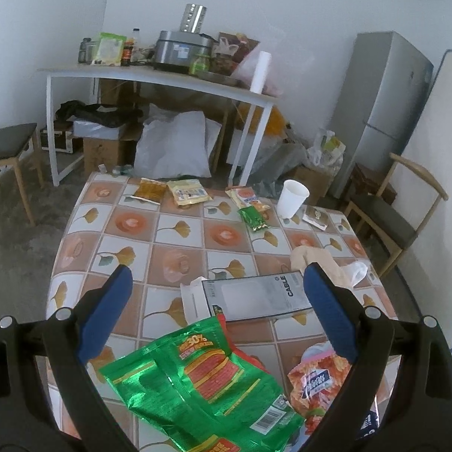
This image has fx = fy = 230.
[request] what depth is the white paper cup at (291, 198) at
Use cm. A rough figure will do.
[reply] That's 56 centimeters.
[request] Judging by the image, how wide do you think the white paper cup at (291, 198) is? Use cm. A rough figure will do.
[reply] My estimate is 6 centimeters.
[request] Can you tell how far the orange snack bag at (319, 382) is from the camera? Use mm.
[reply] It's 193 millimeters away.
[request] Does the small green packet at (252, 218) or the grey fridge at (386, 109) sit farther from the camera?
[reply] Farther: the grey fridge
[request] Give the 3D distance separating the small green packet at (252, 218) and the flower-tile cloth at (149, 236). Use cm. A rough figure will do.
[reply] That's roughly 23 centimeters.
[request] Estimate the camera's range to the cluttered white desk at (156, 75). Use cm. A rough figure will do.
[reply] It's about 82 centimeters away.
